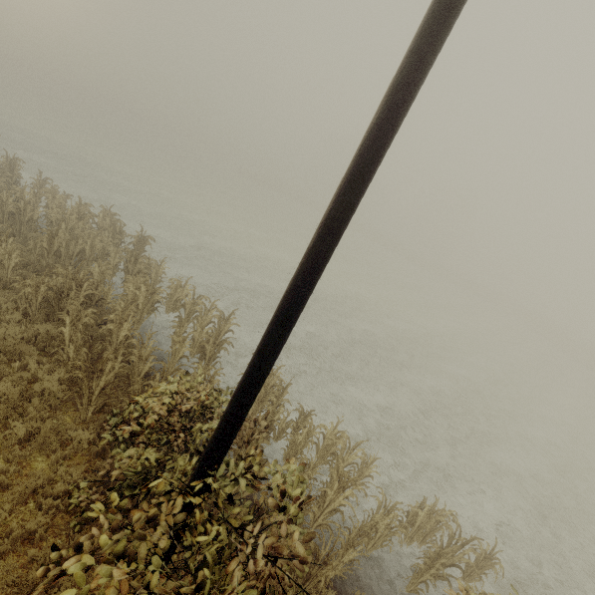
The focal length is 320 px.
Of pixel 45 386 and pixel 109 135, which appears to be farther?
pixel 109 135

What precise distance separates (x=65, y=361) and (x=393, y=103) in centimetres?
920

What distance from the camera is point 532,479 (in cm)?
1363

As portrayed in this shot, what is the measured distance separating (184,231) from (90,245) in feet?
34.7

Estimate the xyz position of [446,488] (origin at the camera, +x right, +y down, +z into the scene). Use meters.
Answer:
(5.07, 6.49, 10.90)

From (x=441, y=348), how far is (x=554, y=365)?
20701 millimetres

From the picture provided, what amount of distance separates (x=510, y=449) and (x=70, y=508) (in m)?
17.2

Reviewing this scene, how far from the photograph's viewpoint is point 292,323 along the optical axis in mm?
3242

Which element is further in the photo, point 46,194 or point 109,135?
point 109,135

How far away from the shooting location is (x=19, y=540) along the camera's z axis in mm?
4934

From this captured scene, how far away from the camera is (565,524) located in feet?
39.3

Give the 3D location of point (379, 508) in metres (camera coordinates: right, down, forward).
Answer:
(1.94, 5.03, 7.64)

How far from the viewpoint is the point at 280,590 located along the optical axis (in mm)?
3513

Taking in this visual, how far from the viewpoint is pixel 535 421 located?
1936cm

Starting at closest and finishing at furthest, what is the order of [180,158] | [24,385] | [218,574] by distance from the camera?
1. [218,574]
2. [24,385]
3. [180,158]

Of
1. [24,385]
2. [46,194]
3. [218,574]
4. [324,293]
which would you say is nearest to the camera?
[218,574]

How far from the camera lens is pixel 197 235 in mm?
22768

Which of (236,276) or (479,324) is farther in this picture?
(479,324)

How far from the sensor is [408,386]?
16138 mm
